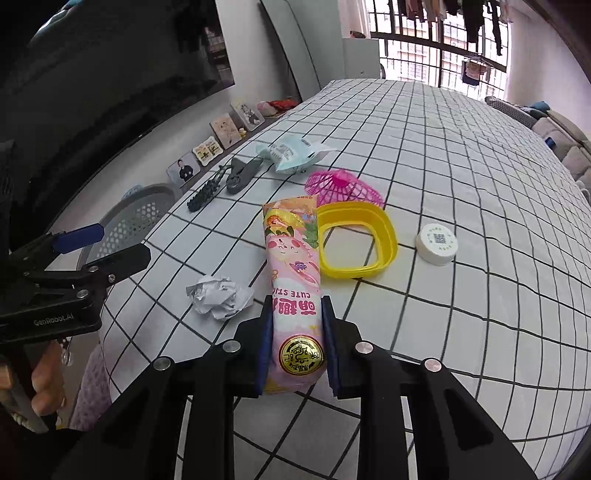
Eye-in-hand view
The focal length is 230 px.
### What is the direct line distance between the long pink snack wrapper located at (x=291, y=255) and the spot at (x=456, y=263)?
About 14.7 cm, straight-line.

### Distance of the spot at (x=303, y=166) from the lens?
Roughly 24.1 cm from the viewpoint.

### I want to know how far the white round cap is from the camera.
About 16.4 cm from the camera.

### Depth to the spot at (x=300, y=434), please.
It's 10.5 cm away.

### Let me know the depth of the pale blue wipes pack.
Somewhere near 23.9 cm.

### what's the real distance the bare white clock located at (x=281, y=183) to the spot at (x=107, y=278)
This image doesn't seem to have a bare white clock in it.

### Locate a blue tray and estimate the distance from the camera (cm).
I can't see the blue tray here.

